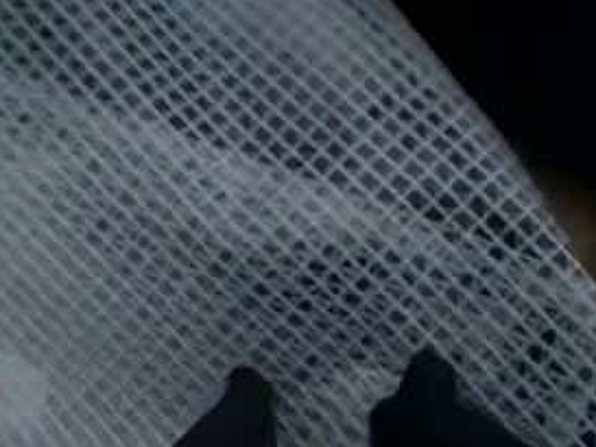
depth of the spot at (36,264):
115 mm
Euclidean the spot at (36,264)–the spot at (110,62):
36 mm
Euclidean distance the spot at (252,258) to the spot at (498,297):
39 mm
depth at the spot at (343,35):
121 mm
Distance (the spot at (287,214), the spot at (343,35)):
32 mm
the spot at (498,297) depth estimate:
111 mm
